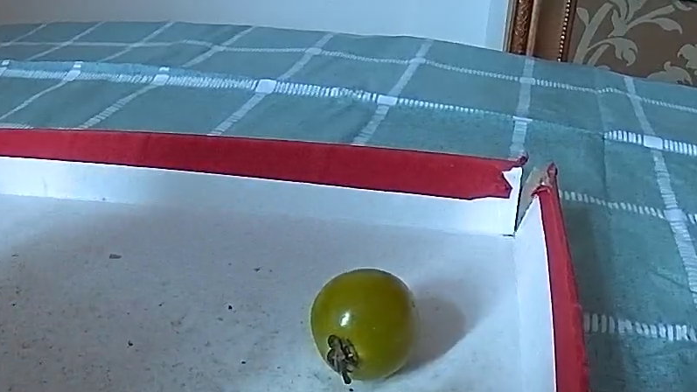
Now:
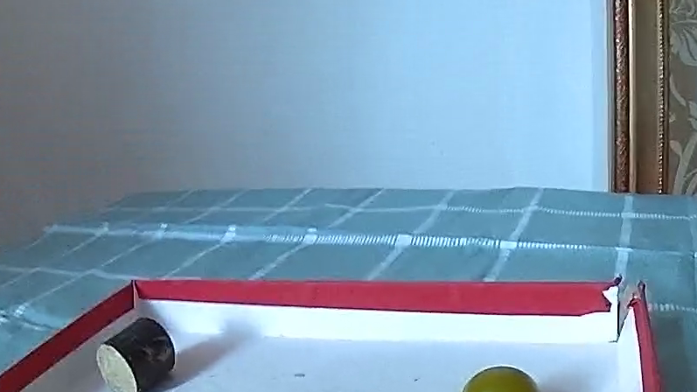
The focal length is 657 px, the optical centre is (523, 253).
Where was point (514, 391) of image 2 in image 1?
[384, 306]
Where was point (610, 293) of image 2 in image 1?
[512, 175]
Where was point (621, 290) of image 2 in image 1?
[525, 172]
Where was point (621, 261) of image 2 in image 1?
[518, 132]
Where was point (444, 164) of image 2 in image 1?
[326, 5]
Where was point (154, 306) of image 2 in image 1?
out of view
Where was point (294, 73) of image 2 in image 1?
out of view
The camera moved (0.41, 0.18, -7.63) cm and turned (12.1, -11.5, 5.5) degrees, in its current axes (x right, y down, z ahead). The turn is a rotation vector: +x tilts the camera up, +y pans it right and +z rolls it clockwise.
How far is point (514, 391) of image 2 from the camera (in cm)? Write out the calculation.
Same point in image 1: (384, 306)
Lens distortion: small
Corrected for the turn = (384, 306) rotated by (-12.1, 11.5, -5.5) degrees = (528, 455)
Shift in y = 455 - 391 = 64 px
Pixels from centre = 455 - 253 = 202 px
Depth = (focal length * move down - pixels from centre * move ahead) / shift = (657 * 0.18 - 202 * (-7.63)) / 64 = (118.26 - (-1541.26)) / 64 = 1659.52 / 64 = 25.9 cm
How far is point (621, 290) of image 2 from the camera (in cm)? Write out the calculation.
Same point in image 1: (525, 172)
Lens distortion: small
Corrected for the turn = (525, 172) rotated by (-12.1, 11.5, -5.5) degrees = (658, 305)
Shift in x = 658 - 621 = 37 px
Pixels from centre = 658 - 523 = 135 px
Depth = (focal length * move right - pixels from centre * move ahead) / shift = (657 * 0.41 - 135 * (-7.63)) / 37 = (269.37 - (-1030.05)) / 37 = 1299.42 / 37 = 35.1 cm
